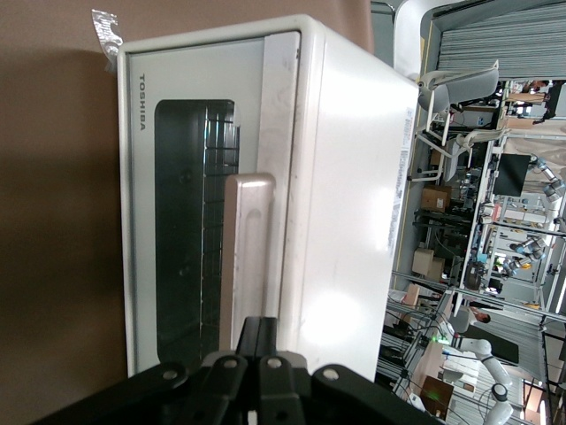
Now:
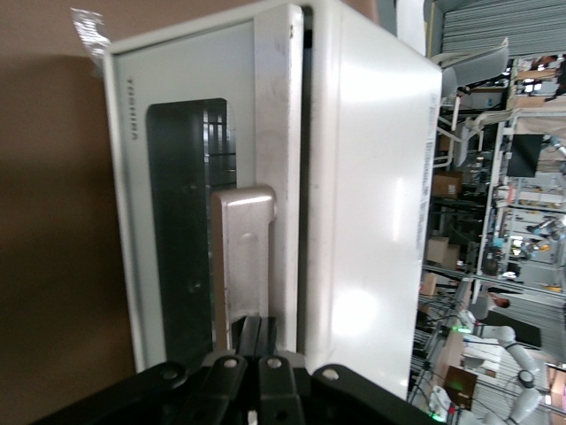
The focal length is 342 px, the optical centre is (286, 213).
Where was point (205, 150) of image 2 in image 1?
[205, 143]
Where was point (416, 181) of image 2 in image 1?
[390, 184]
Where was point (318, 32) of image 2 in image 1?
[304, 51]
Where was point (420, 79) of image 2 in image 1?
[397, 94]
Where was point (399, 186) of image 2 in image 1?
[372, 187]
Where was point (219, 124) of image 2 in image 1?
[217, 121]
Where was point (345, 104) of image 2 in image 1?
[324, 111]
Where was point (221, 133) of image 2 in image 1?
[218, 129]
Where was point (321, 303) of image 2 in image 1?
[295, 277]
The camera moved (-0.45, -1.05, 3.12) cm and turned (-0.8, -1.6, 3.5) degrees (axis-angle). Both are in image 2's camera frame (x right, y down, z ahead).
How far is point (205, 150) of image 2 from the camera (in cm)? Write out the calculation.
Match in image 1: (205, 143)
Lens distortion: small
Without the rotation = (205, 143) rotated by (0.8, 1.6, -3.5) degrees = (211, 143)
Parallax in y = 143 − 150 = -7 px, too small to triangulate
Depth by eye ≈ 20.7 cm
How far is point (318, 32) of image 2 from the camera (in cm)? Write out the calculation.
Match in image 1: (304, 51)
Lens distortion: small
Without the rotation = (304, 51) rotated by (0.8, 1.6, -3.5) degrees = (304, 44)
Parallax in x = 304 − 318 = -14 px
Pixels from centre = 304 − 286 = 18 px
Depth = (focal length × move right − pixels from centre × move ahead) / parallax = (342 × (-0.45) − 18 × 3.12) / (-14) = (-153.9 − 56.16) / (-14) = -210.06 / (-14) = 15.0 cm
